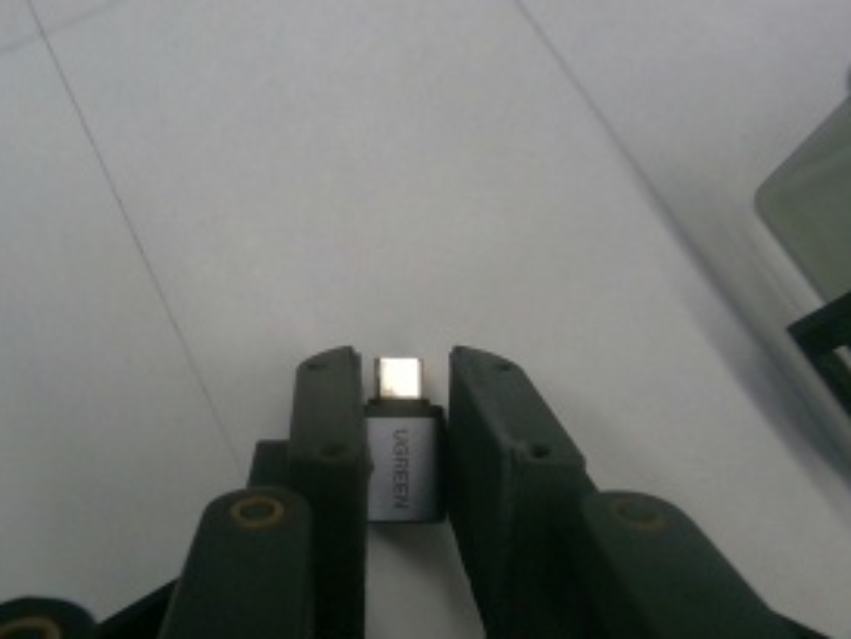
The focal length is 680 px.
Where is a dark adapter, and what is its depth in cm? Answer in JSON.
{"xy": [403, 422], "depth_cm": 9.3}
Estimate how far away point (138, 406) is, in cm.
12.1
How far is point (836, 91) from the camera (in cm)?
13.2
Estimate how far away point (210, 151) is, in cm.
13.4
